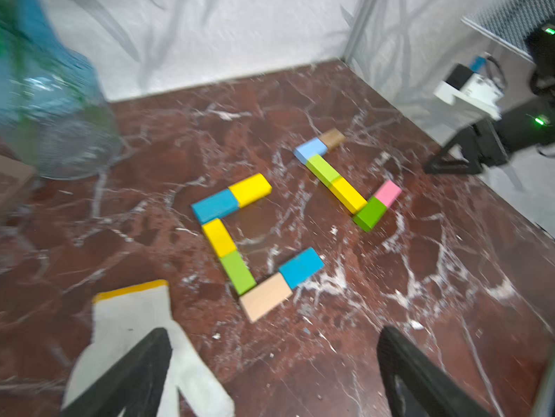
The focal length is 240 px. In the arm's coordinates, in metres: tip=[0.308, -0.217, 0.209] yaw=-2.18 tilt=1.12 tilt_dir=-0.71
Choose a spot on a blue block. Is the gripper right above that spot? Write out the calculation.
Blue block: pixel (306, 262)
Going straight down, the gripper lands at: (238, 372)
Offset right in the picture ~ 0.083 m
Offset up in the picture ~ 0.115 m
Picture right, in the arm's axes = (cos(yaw), sin(yaw)) = (cos(-2.18), sin(-2.18)) = (-0.572, -0.820)
Picture up, in the arm's axes = (-sin(yaw), cos(yaw)) = (0.820, -0.572)
Move = offset right * picture right + offset up * picture up = 0.083 * (-0.572, -0.820) + 0.115 * (0.820, -0.572) = (0.047, -0.134) m
New position = tip + move = (0.308, -0.217) + (0.047, -0.134) = (0.355, -0.351) m
Distance to move = sqrt(0.047**2 + (-0.134)**2) = 0.142 m
Lined up (within 0.02 m)? 0.142 >= 0.02, so no
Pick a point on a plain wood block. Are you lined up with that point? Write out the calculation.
Plain wood block: pixel (271, 291)
Going straight down, the gripper lands at: (238, 372)
Offset right in the picture ~ 0.034 m
Offset up in the picture ~ 0.076 m
Picture right, in the arm's axes = (cos(yaw), sin(yaw)) = (cos(-2.18), sin(-2.18)) = (-0.572, -0.820)
Picture up, in the arm's axes = (-sin(yaw), cos(yaw)) = (0.820, -0.572)
Move = offset right * picture right + offset up * picture up = 0.034 * (-0.572, -0.820) + 0.076 * (0.820, -0.572) = (0.043, -0.071) m
New position = tip + move = (0.308, -0.217) + (0.043, -0.071) = (0.351, -0.288) m
Distance to move = sqrt(0.043**2 + (-0.071)**2) = 0.083 m
Lined up (within 0.02 m)? 0.083 >= 0.02, so no
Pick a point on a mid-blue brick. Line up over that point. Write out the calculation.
Mid-blue brick: pixel (313, 147)
Going straight down, the gripper lands at: (238, 372)
Offset right in the picture ~ 0.116 m
Offset up in the picture ~ 0.334 m
Picture right, in the arm's axes = (cos(yaw), sin(yaw)) = (cos(-2.18), sin(-2.18)) = (-0.572, -0.820)
Picture up, in the arm's axes = (-sin(yaw), cos(yaw)) = (0.820, -0.572)
Move = offset right * picture right + offset up * picture up = 0.116 * (-0.572, -0.820) + 0.334 * (0.820, -0.572) = (0.208, -0.286) m
New position = tip + move = (0.308, -0.217) + (0.208, -0.286) = (0.516, -0.503) m
Distance to move = sqrt(0.208**2 + (-0.286)**2) = 0.354 m
Lined up before moving (within 0.02 m)? 0.354 >= 0.02, so no
